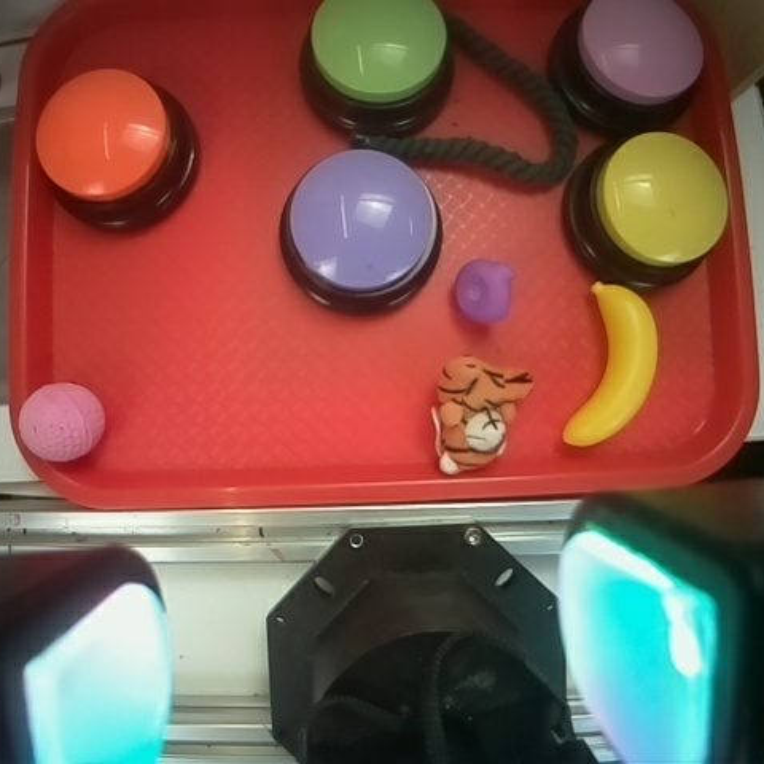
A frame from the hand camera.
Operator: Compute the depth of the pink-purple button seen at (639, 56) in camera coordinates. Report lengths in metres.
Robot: 0.263m.
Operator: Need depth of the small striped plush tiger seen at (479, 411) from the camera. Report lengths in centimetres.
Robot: 26.4cm.
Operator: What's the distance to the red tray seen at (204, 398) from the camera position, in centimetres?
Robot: 29.0cm.
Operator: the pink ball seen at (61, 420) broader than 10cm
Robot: No.
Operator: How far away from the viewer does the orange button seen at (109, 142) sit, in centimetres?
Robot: 26.2cm.
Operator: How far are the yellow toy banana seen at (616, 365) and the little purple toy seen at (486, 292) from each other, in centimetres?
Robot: 8.1cm.
